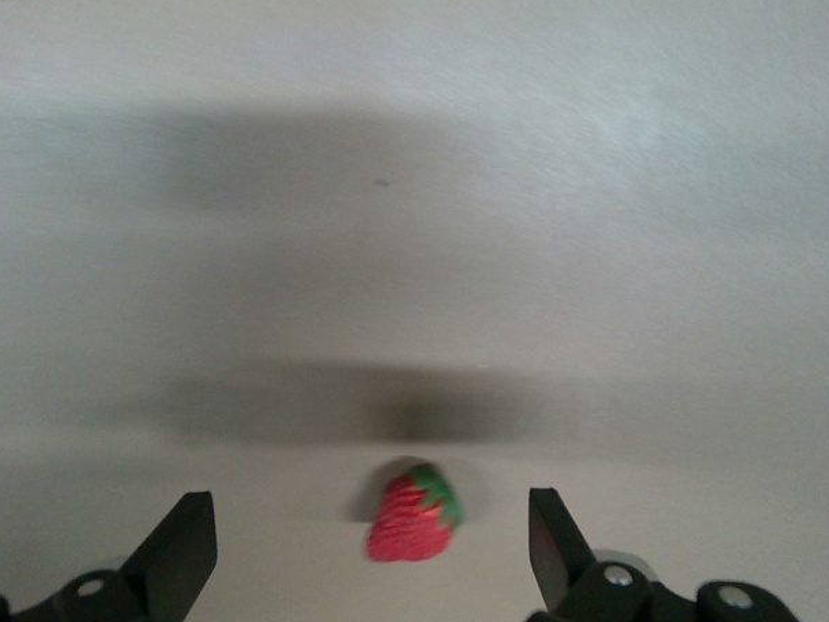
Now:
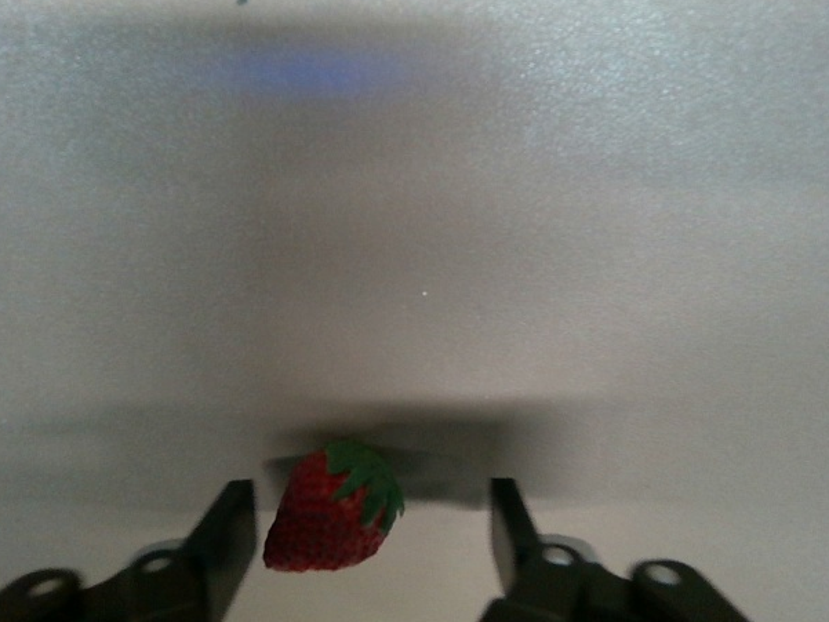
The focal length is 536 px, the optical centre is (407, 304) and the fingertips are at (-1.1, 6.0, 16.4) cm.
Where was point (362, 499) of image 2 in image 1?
[438, 508]
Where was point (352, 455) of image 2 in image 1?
[430, 478]
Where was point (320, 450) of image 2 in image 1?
[406, 474]
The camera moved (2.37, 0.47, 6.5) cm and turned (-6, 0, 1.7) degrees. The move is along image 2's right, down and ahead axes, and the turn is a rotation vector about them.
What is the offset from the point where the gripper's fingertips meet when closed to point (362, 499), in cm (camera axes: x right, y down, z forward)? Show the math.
Match in image 1: (438, 508)
Lens distortion: small
With the camera's turn undone = (438, 508) rotated by (6, 0, -1.7) degrees = (442, 445)
Disparity in x = 442 - 362 = 80 px
Pixels from centre = 442 - 407 = 35 px
Depth = (focal length · move right - pixels from centre · move ahead) / disparity = (536 · 2.37 - 35 · 6.5) / 80 = (1270.32 - 227.5) / 80 = 1042.82 / 80 = 13.0 cm
Right of the camera = (x - centre x) · depth / focal length = (362 - 407) · 13.0 / 536 = -1.1 cm
Down from the camera = (y - centre y) · depth / focal length = (499 - 304) · 13.0 / 536 = 4.7 cm
Offset = (right, down, depth) - fingertips = (-1.1, 4.7, 13.0) - (-1.1, 6.0, 16.4) = (0.0, -1.3, -3.4) cm
If I closed now, would that point be between the fingertips? maybe
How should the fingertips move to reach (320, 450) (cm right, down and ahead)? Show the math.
Match in image 1: (406, 474)
Lens distortion: small
With the camera's turn undone = (406, 474) rotated by (6, 0, -1.7) degrees = (410, 414)
Disparity in x = 410 - 320 = 90 px
Pixels from centre = 410 - 407 = 3 px
Depth = (focal length · move right - pixels from centre · move ahead) / disparity = (536 · 2.37 - 3 · 6.5) / 90 = (1270.32 - 19.5) / 90 = 1250.82 / 90 = 13.9 cm
Right of the camera = (x - centre x) · depth / focal length = (320 - 407) · 13.9 / 536 = -2.3 cm
Down from the camera = (y - centre y) · depth / focal length = (450 - 304) · 13.9 / 536 = 3.8 cm
Offset = (right, down, depth) - fingertips = (-2.3, 3.8, 13.9) - (-1.1, 6.0, 16.4) = (-1.2, -2.2, -2.5) cm
If I closed now, would that point be between the fingertips? no
